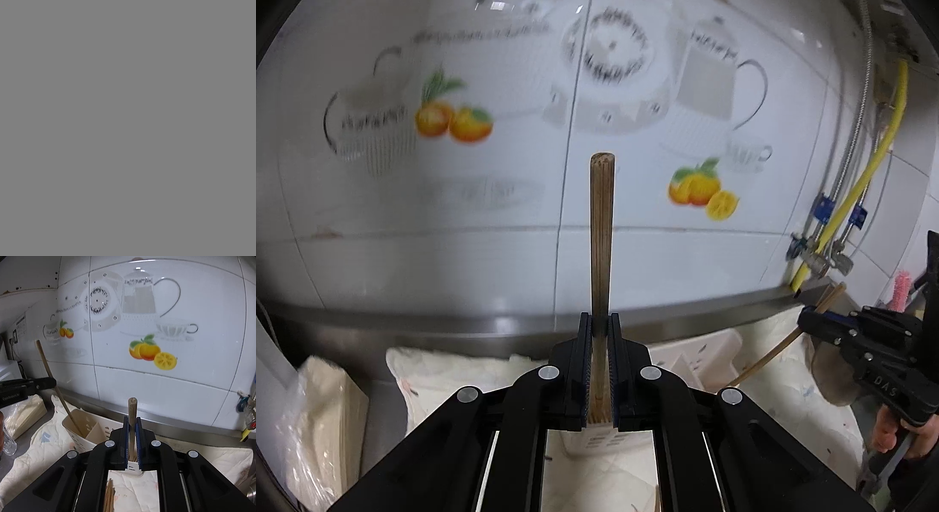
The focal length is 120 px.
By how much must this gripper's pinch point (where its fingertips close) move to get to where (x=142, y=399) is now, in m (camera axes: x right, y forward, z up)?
(0.031, 0.169, 0.004)

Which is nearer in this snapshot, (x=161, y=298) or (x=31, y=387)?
(x=31, y=387)

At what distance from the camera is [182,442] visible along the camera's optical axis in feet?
0.881

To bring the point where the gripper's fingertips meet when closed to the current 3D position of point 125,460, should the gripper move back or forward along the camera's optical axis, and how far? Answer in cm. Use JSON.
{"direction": "back", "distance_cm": 6.6}

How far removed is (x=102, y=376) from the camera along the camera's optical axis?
1.026ft

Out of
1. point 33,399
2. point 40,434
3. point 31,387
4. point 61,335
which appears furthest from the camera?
point 33,399

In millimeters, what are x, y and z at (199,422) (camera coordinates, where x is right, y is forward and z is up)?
(182, 257, -95)

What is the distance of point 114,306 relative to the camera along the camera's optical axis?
0.211 meters

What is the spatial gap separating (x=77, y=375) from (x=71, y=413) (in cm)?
13.4

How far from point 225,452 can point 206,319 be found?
1.122ft

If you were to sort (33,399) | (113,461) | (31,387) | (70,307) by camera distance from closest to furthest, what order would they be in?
(113,461), (31,387), (70,307), (33,399)

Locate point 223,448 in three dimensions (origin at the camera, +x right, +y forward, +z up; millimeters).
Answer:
(267, 220, -177)

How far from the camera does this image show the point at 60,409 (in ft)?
1.343

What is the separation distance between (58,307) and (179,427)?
0.460 meters

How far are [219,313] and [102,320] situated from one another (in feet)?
0.777

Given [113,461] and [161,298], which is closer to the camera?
[113,461]

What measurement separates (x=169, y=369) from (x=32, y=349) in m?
0.559

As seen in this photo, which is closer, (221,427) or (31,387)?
(31,387)

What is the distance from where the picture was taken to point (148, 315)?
0.198 metres

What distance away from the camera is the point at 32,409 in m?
0.393

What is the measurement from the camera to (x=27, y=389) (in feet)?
0.413

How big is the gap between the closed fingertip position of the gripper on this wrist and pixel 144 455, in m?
0.063

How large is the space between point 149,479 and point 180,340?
329 mm

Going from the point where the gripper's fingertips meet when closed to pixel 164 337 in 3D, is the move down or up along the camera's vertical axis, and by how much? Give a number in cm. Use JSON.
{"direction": "up", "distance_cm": 13.1}

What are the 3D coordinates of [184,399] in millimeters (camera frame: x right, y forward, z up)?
(127, 248, -34)

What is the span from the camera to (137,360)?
252 mm

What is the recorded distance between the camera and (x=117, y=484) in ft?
0.742
